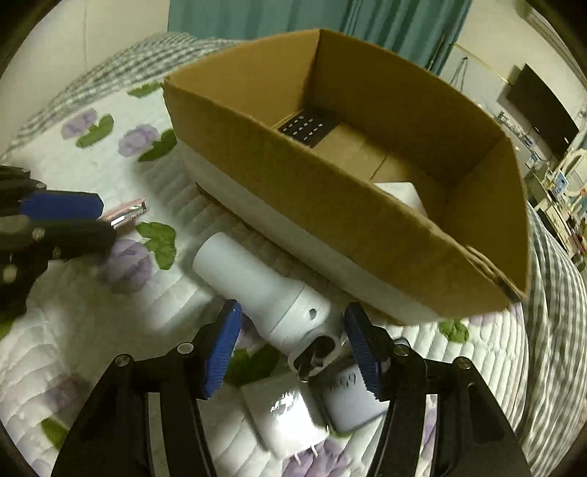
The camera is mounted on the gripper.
From where the picture was taken, the white charger seen at (290,422) is about 103 mm away.
The distance from the camera to the white flashlight seen at (257,283) is 116 mm.
The grey power bank seen at (349,404) is at a depth of 101 mm.
Comparing point (416,330) with point (408,363), the object at greater depth is point (416,330).
The distance between the lens and point (186,174) is 178 mm.
From the lens, point (420,370) is about 61 mm away.
The camera depth at point (433,306) is 94 mm.
